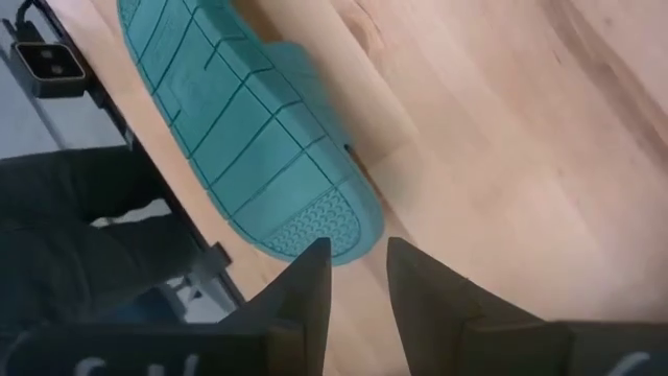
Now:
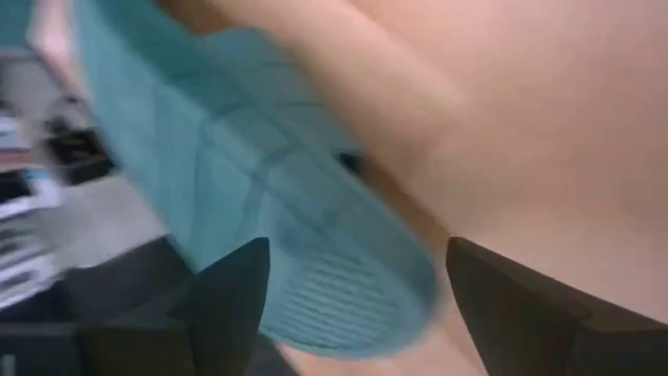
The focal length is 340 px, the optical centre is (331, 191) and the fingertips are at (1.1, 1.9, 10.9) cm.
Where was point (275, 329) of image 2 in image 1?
[266, 243]
